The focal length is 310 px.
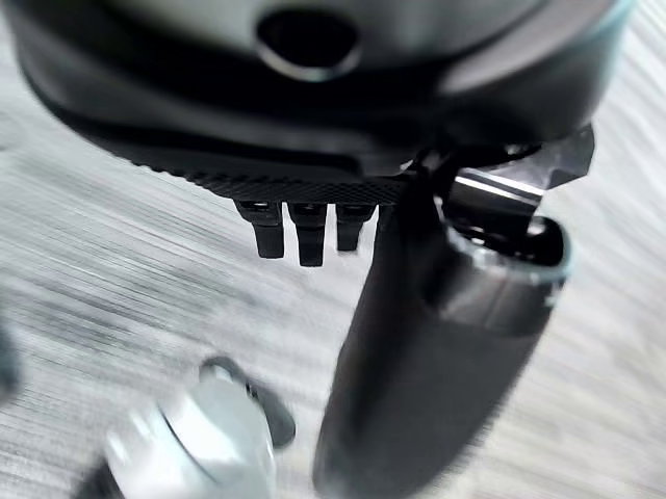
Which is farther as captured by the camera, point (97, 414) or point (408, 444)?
point (97, 414)

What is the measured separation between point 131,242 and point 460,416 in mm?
539

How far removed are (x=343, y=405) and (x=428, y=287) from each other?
0.041 m

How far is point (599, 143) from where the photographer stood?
749 mm

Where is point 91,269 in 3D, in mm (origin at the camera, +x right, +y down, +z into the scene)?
(-373, 12, 461)

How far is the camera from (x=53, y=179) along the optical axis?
0.455m

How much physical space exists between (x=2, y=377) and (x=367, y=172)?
623 mm

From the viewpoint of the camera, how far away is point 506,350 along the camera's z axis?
61mm

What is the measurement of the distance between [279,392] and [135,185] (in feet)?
1.294

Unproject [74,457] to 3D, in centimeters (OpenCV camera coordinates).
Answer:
(-38.5, 27.7, 44.1)

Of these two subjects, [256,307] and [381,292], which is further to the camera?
[256,307]

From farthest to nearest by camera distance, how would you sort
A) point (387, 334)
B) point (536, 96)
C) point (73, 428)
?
point (73, 428) > point (387, 334) > point (536, 96)

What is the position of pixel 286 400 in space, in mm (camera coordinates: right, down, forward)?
(-100, 230, 522)

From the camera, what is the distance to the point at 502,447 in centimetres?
64.1

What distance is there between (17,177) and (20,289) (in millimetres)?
159

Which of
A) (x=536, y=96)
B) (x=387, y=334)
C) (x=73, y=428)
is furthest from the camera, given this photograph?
(x=73, y=428)

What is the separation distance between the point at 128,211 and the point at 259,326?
10.38 inches

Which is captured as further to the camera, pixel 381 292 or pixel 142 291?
pixel 142 291

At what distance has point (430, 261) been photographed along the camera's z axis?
61 mm

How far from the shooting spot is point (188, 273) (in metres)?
0.495

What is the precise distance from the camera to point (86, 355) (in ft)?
1.494

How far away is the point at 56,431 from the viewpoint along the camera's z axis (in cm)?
43.8

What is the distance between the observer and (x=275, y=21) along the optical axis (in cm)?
3.9
